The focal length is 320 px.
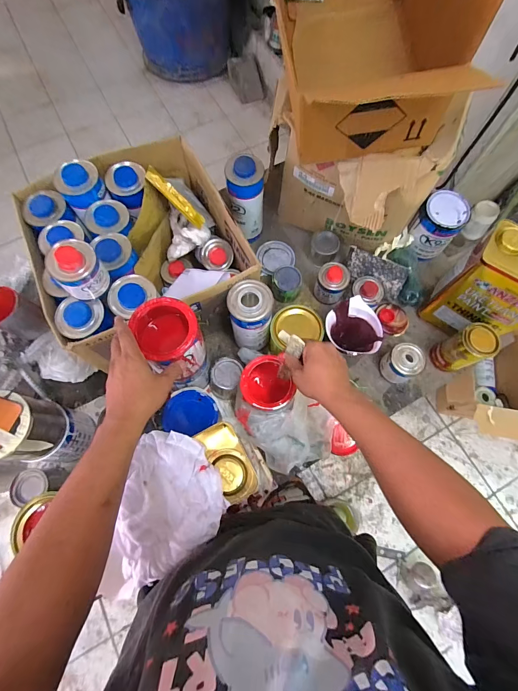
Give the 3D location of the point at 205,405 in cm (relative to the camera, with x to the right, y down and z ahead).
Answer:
(-10.1, 11.2, 60.2)

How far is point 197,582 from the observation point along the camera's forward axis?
0.311m

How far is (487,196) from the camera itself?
1.390 m

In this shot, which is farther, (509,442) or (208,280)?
(509,442)

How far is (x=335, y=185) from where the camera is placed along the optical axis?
67.3 cm

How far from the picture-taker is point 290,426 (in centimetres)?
61.6

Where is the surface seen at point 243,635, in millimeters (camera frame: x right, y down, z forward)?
(-12, 224, 248)

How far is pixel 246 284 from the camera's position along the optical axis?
59.2 cm

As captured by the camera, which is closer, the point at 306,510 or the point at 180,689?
the point at 180,689

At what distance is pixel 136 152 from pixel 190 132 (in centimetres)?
168.8

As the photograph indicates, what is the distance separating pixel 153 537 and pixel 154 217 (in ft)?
1.988

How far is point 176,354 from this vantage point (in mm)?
485

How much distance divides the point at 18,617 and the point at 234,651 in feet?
0.582

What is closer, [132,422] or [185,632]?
[185,632]

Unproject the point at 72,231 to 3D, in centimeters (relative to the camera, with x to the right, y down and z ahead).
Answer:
(-36.0, -22.0, 61.9)

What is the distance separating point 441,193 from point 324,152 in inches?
13.75

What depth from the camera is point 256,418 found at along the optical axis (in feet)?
2.059

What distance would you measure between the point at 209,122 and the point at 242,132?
0.867 feet

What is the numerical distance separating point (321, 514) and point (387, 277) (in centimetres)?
54.7

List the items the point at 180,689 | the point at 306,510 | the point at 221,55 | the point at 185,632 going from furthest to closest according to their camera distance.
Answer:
1. the point at 221,55
2. the point at 306,510
3. the point at 185,632
4. the point at 180,689

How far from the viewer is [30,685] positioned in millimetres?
252

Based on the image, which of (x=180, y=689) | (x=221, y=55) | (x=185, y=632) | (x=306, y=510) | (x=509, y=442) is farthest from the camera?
(x=221, y=55)

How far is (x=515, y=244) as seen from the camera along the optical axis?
56.8cm
